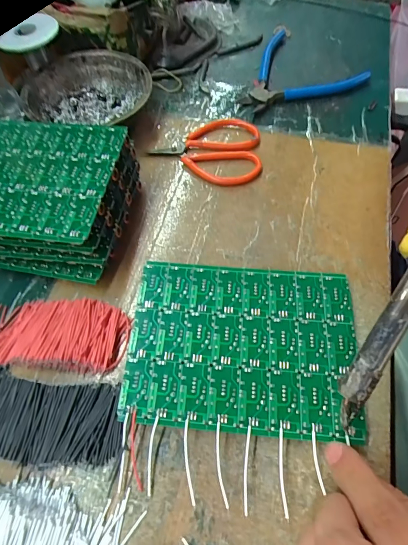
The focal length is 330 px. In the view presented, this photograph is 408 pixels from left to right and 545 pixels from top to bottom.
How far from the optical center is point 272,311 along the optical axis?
0.24 metres

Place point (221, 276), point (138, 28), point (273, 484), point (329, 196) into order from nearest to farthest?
point (273, 484) < point (221, 276) < point (329, 196) < point (138, 28)

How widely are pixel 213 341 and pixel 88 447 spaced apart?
10.4cm

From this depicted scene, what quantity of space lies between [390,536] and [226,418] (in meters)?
0.10

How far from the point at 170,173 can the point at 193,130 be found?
61mm

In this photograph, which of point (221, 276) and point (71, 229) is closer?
point (71, 229)

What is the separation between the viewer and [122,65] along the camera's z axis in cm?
36.5

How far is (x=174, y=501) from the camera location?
200mm

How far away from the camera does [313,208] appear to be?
0.30m

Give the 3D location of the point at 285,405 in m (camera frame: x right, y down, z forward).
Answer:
(0.052, 0.085, 0.212)

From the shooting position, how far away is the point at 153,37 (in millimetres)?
394

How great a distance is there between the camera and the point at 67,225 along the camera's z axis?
0.767 feet

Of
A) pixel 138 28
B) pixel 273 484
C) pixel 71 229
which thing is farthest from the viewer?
pixel 138 28

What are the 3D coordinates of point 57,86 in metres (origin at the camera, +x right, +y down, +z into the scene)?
(-0.162, -0.206, 0.366)

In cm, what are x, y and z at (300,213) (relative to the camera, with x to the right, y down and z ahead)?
(8.6, -5.3, 29.6)

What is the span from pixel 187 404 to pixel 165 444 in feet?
0.10

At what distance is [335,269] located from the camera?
270 mm

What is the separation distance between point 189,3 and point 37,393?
499mm

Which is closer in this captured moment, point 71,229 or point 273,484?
point 273,484

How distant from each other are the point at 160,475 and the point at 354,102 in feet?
1.31

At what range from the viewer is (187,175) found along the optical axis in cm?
32.2

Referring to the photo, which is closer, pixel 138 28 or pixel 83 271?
pixel 83 271

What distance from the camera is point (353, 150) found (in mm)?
328
